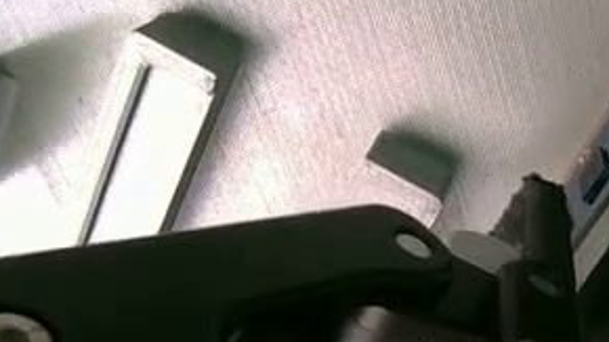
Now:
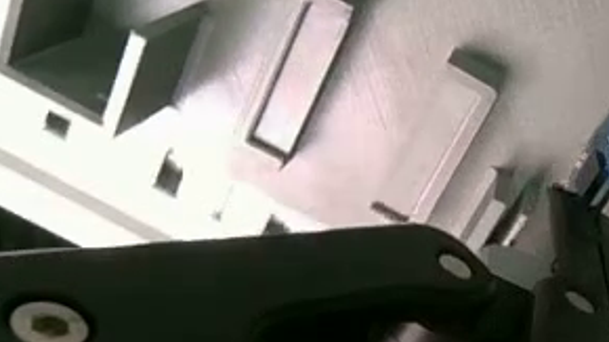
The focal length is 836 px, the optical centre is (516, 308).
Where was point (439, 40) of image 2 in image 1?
[358, 120]
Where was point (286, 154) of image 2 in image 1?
hidden
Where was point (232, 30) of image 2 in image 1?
[45, 99]
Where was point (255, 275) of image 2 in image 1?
on the gripper
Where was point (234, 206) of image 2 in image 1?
hidden
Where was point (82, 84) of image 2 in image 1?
out of view
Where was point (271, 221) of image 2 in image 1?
out of view
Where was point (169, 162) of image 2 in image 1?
out of view
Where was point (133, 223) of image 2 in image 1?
out of view
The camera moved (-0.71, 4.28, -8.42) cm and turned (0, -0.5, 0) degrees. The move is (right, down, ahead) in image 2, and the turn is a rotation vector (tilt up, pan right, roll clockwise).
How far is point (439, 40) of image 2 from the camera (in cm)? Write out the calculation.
In image 1: (358, 120)
Lens distortion: small
With the camera's turn undone = (358, 120) rotated by (0, 0.5, 0) degrees = (366, 120)
Parallax in y = 120 - 40 = 80 px
Pixels from centre = 120 - 308 = -188 px
Depth = (focal length * move down - pixels from centre * move ahead) / parallax = (836 * 4.28 - (-188) * (-8.42)) / 80 = (3578.08 - 1582.96) / 80 = 1995.12 / 80 = 24.9 cm
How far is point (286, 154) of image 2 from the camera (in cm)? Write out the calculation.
In image 1: hidden, so can't triangulate
Depth by eye ~ 26.2 cm
